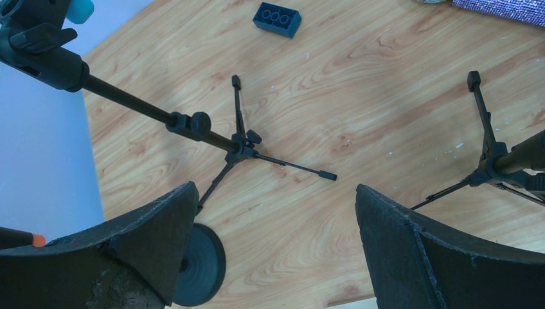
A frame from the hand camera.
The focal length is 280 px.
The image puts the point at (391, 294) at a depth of 4.0 inches.
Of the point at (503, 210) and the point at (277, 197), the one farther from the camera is the point at (277, 197).
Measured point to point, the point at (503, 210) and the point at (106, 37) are 28.1 inches apart.
